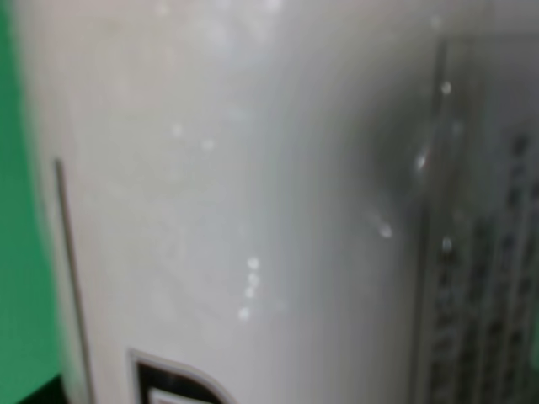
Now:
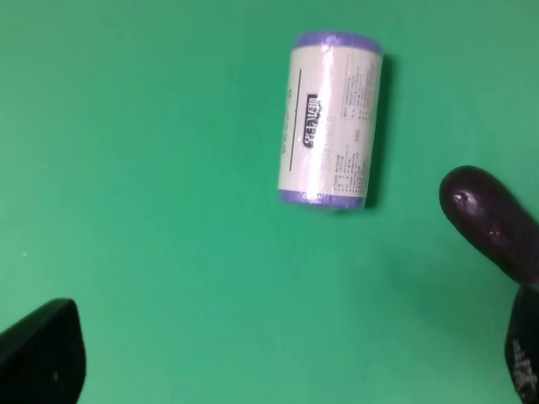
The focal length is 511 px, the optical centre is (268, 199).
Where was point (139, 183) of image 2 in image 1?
out of view
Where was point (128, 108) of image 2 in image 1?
out of view
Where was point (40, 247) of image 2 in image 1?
out of view
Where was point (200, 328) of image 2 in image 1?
out of view
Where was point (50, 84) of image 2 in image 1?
out of view
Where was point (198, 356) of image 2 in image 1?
out of view
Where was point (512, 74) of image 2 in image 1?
out of view
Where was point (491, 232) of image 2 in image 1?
out of view
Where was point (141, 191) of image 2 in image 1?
out of view
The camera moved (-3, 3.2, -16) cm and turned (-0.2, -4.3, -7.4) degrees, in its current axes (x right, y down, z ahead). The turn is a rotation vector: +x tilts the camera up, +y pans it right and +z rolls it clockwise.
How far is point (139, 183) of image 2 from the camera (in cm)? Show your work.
Match in image 1: out of view, so can't triangulate
Estimated depth ~ 40.5 cm
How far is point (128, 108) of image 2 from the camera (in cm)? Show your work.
Match in image 1: out of view, so can't triangulate
Estimated depth ~ 40.1 cm
